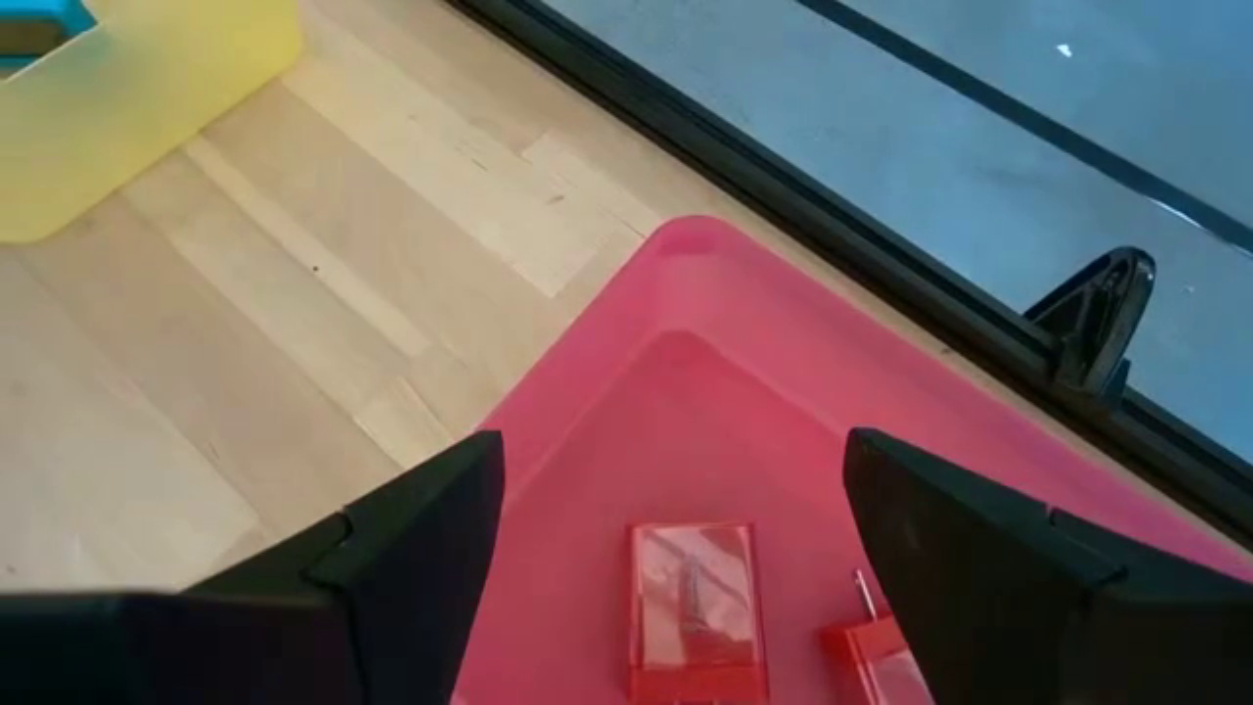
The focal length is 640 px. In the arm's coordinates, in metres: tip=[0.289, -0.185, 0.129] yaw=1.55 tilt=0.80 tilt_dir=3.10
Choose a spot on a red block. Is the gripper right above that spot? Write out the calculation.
Red block: at (690, 602)
Spot straight below the gripper: (647, 552)
Error right in the image ≈ 0.013 m
Error up in the image ≈ -0.016 m
Image right, in the arm's axes = (cos(yaw), sin(yaw)) = (cos(1.55), sin(1.55)) = (0.021, 1.000)
Image up, in the arm's axes = (-sin(yaw), cos(yaw)) = (-1.000, 0.021)
Move = error right · image right + error up · image up = 0.013 · (0.021, 1.000) + (-0.016) · (-1.000, 0.021) = (0.016, 0.013) m
Target = tip + move = (0.289, -0.185) + (0.016, 0.013) = (0.305, -0.172) m
Distance to move = √(0.016² + 0.013²) = 0.021 m
Lined up (within 0.02 m)? 0.021 ≥ 0.02, so no
